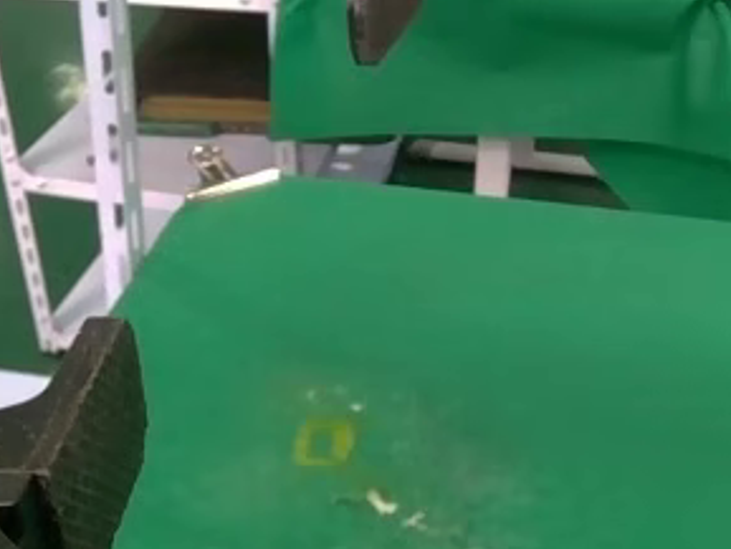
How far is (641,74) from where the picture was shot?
136.4cm

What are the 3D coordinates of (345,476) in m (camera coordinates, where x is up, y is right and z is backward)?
(-0.106, -0.010, -0.578)

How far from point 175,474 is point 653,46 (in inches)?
38.30

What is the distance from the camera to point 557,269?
2.446 feet

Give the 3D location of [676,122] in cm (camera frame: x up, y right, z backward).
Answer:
(19.3, 39.5, -138.2)

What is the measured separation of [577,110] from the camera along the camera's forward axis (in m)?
1.404

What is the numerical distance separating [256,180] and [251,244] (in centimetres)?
9.1

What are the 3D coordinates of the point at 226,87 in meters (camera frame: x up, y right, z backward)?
(0.319, -0.235, -1.892)

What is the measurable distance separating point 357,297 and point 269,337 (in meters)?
0.069

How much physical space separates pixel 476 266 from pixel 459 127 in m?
0.707

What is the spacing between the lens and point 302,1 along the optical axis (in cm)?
135.3

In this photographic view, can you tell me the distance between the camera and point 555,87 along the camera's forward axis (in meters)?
1.394

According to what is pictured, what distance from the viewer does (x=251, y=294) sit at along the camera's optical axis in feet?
2.340

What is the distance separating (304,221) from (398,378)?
0.186 m

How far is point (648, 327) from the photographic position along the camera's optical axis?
27.30 inches

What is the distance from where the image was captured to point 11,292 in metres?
2.152

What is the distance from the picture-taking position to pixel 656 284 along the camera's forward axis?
2.405 ft
